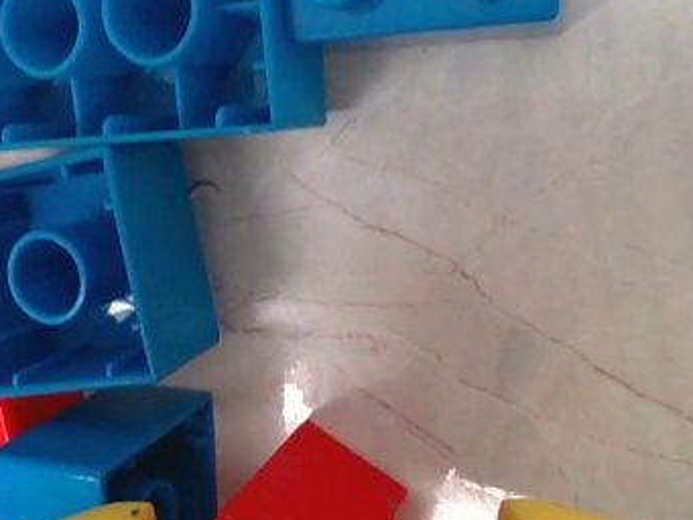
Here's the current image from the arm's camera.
Question: Depth reading at the surface at [297, 17]?
Answer: 9.2 centimetres.

Question: From the surface at [521, 49], how far is the surface at [212, 70]?
Answer: 4.1 centimetres.

Question: What distance separates the surface at [671, 155] from the surface at [446, 35]?
Answer: 3.3 centimetres.

Question: Give an estimate of the distance between the surface at [328, 313] and the surface at [342, 244].
Answer: 1.1 centimetres.

Question: What's the depth of the surface at [328, 313] in this frame?
Answer: 12.0 centimetres.

